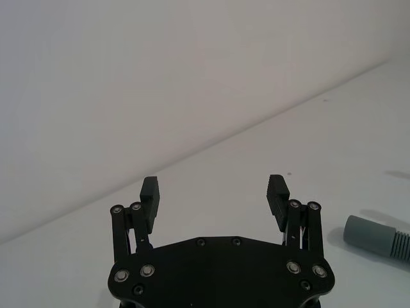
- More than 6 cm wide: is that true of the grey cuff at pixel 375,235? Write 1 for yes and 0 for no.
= 0
